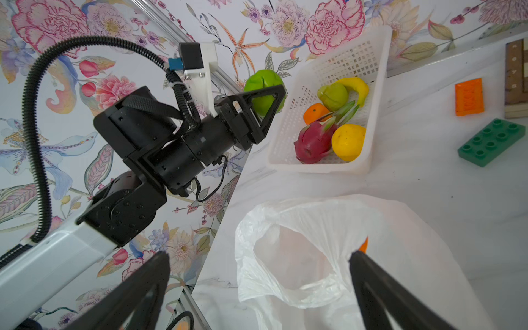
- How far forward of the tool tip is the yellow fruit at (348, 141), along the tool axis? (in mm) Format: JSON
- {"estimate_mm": 284}
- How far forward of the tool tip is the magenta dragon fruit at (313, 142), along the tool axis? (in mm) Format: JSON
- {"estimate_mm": 342}
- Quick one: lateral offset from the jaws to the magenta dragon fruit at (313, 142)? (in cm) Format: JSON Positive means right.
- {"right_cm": 14}
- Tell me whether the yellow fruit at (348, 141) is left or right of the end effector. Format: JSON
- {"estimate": "right"}
